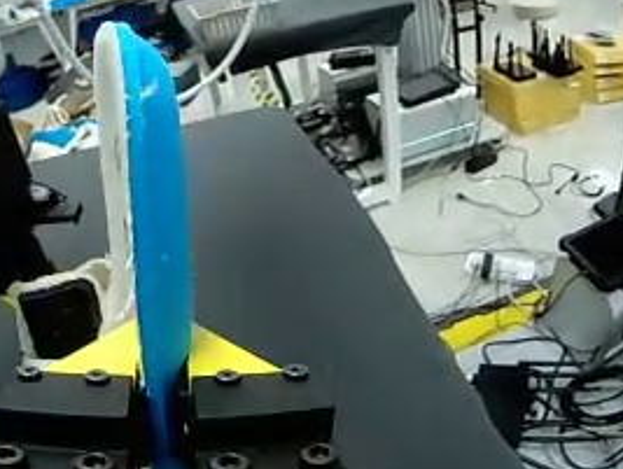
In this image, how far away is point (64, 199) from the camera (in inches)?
12.18

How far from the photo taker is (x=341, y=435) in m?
0.335

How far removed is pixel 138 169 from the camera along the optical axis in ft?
0.262

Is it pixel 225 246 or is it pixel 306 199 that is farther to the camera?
pixel 306 199

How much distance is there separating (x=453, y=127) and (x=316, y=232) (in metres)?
1.595

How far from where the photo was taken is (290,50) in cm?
137.6

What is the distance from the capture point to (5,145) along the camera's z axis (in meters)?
0.267

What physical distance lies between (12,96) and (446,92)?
140.57 inches

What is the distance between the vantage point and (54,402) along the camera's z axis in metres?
0.074

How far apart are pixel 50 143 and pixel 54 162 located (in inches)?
25.81

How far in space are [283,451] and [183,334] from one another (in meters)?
0.031

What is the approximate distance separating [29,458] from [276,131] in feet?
2.343

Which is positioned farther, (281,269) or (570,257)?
(570,257)

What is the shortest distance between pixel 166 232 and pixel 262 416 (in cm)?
3.7

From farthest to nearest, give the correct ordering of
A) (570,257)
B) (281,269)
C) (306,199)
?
(570,257), (306,199), (281,269)

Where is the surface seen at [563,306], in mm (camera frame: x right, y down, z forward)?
(606, 190, 1056)

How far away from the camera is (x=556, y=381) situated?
102.7 centimetres

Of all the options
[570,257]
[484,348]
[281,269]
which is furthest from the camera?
[484,348]

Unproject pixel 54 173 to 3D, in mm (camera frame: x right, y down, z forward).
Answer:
(-424, -94, 737)

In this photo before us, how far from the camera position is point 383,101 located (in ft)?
5.580

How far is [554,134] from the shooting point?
7.115 ft

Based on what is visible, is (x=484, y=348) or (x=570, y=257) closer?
(x=570, y=257)

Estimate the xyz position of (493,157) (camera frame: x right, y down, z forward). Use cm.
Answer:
(80.4, -29.3, 203.3)
